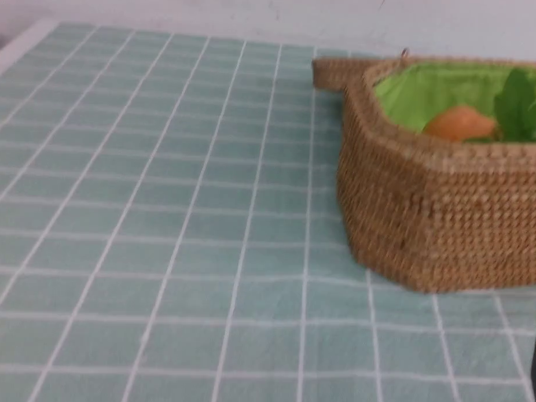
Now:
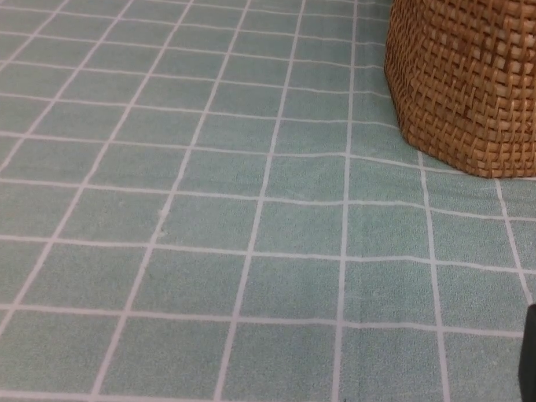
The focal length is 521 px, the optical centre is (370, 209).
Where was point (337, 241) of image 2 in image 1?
[295, 359]
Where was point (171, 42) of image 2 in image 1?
[147, 173]
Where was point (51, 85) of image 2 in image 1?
[40, 220]
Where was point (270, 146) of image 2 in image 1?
[236, 271]
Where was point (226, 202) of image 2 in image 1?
[198, 327]
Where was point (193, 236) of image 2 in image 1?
[170, 362]
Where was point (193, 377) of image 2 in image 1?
out of view
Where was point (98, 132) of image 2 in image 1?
[84, 265]
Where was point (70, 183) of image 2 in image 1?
[60, 315]
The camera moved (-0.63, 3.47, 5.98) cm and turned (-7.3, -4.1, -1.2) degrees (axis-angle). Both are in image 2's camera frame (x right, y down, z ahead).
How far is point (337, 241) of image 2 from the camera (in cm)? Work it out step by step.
In image 1: (295, 359)
Lens distortion: small
With the camera's turn undone = (295, 359) rotated by (7.3, 4.1, 1.2) degrees = (332, 287)
Shift in y = 287 − 241 = 46 px
Pixels from centre = 287 − 209 = 78 px
Depth = (focal length × move down − pixels from centre × move ahead) / shift = (521 × 3.47 − 78 × 5.98) / 46 = (1807.87 − 466.44) / 46 = 1341.43 / 46 = 29.2 cm
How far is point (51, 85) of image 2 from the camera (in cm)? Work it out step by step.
In image 1: (40, 220)
Lens distortion: small
With the camera's turn undone = (40, 220) rotated by (7.3, 4.1, 1.2) degrees = (89, 148)
Shift in y = 148 − 85 = 63 px
Pixels from centre = 148 − 209 = -61 px
Depth = (focal length × move down − pixels from centre × move ahead) / shift = (521 × 3.47 − (-61) × 5.98) / 63 = (1807.87 − (-364.78)) / 63 = 2172.65 / 63 = 34.5 cm
